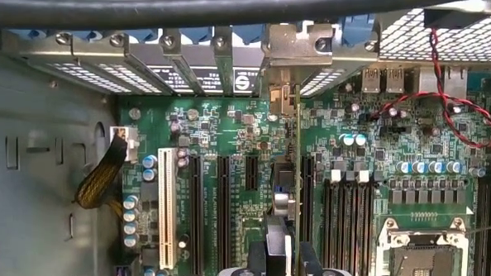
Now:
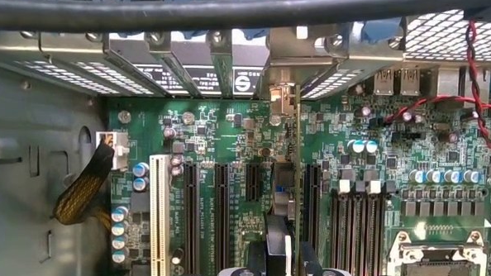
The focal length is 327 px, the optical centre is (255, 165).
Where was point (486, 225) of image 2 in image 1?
[468, 212]
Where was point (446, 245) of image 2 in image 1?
[431, 231]
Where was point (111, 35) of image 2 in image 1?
[130, 40]
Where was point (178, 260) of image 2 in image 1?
[184, 244]
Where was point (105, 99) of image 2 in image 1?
[116, 97]
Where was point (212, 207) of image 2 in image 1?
[214, 196]
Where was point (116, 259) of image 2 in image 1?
[128, 243]
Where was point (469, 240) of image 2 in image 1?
[452, 225]
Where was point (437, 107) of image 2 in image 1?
[421, 103]
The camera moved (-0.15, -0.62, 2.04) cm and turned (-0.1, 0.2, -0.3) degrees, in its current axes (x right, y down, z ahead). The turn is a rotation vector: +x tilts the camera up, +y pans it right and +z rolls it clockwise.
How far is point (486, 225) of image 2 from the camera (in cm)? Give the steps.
Match in image 1: (468, 212)
Lens distortion: small
With the camera's turn undone = (468, 212) rotated by (0.1, -0.2, 0.3) degrees = (466, 212)
Shift in x = 466 - 486 = -20 px
Pixels from centre = 466 - 255 = 211 px
Depth = (focal length · move right - pixels from centre · move ahead) / shift = (327 · (-0.15) - 211 · 2.04) / (-20) = (-49.05 - 430.44) / (-20) = -479.49 / (-20) = 24.0 cm
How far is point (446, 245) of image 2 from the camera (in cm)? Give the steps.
Match in image 1: (431, 231)
Lens distortion: small
With the camera's turn undone = (431, 231) rotated by (0.1, -0.2, 0.3) degrees = (429, 231)
Shift in x = 429 - 446 = -17 px
Pixels from centre = 429 - 255 = 174 px
Depth = (focal length · move right - pixels from centre · move ahead) / shift = (327 · (-0.15) - 174 · 2.04) / (-17) = (-49.05 - 354.96) / (-17) = -404.01 / (-17) = 23.8 cm
